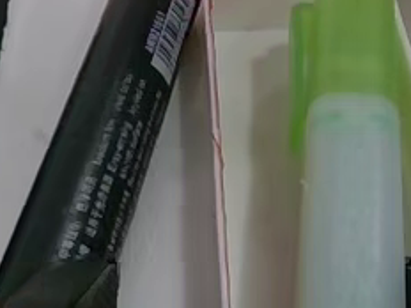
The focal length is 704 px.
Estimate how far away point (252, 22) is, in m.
0.15
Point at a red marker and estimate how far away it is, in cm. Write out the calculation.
Position in the image: (114, 121)
Edge pixels: (60, 119), (151, 156)
Span in pixels = √((151 - 60)² + (156 - 119)²) = 98 px
Actual span ≈ 1.7 cm
Distance = focal length · actual span / span in pixels = 704 · 1.7 / 98 = 12.2 cm
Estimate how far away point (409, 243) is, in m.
0.11
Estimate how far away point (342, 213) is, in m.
0.11
